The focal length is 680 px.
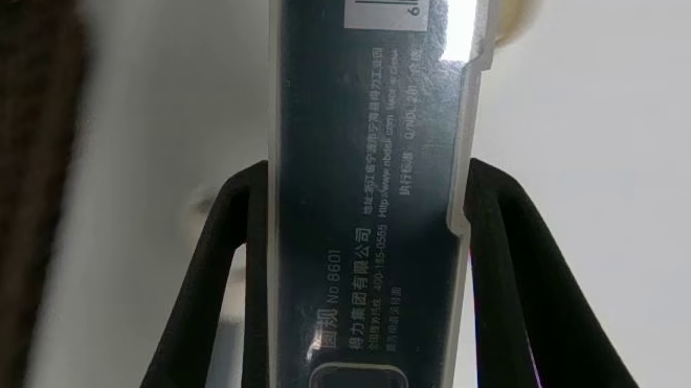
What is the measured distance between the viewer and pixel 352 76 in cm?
11.5

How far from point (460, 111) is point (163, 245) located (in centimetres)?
25.1

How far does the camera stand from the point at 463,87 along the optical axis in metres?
0.116

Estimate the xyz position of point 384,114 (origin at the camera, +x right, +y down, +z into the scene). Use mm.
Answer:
(6, -13, 117)

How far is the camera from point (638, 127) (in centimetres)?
36.9

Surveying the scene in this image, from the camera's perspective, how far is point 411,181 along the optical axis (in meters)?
0.121

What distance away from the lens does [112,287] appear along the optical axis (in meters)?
0.333

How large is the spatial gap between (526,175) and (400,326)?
248 mm

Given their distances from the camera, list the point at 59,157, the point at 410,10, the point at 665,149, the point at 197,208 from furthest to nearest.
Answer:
the point at 665,149, the point at 197,208, the point at 59,157, the point at 410,10

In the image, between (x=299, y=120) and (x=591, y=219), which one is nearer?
(x=299, y=120)

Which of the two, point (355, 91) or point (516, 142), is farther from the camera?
point (516, 142)

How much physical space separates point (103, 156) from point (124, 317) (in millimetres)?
83

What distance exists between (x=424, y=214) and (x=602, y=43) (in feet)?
0.960

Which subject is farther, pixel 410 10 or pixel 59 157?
pixel 59 157

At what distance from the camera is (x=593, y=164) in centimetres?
36.3

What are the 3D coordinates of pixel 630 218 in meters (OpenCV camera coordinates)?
(0.146, 0.013, 0.360)

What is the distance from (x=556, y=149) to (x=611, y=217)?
4.5cm

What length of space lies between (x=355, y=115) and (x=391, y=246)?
25mm

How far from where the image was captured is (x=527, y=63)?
0.370m

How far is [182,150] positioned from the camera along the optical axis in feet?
1.139

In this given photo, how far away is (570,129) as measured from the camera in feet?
1.200

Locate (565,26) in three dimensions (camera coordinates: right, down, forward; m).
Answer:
(0.117, -0.089, 0.375)

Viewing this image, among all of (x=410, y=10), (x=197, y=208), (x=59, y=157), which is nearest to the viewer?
(x=410, y=10)
